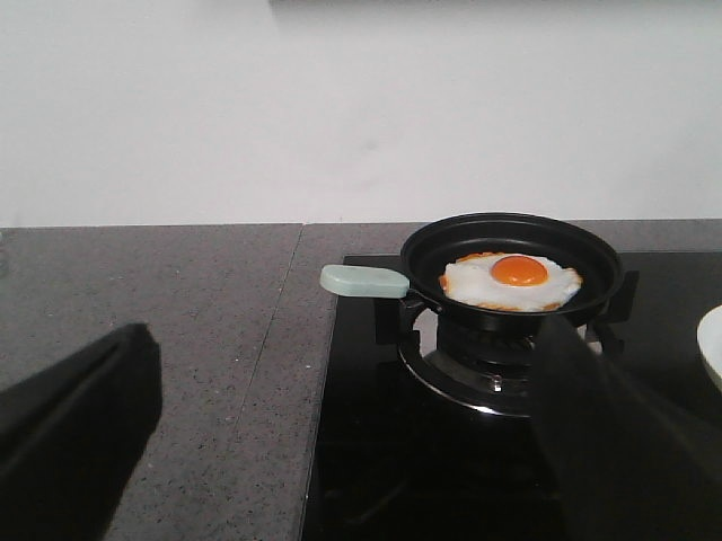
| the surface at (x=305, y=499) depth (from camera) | 34.3 centimeters. |
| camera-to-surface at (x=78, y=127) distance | 68.4 centimeters. |
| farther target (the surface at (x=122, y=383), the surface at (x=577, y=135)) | The surface at (x=577, y=135). |
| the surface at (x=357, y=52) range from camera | 63.3 centimeters. |
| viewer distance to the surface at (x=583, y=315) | 37.4 centimeters. |
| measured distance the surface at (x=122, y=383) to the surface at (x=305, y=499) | 28.6 centimeters. |
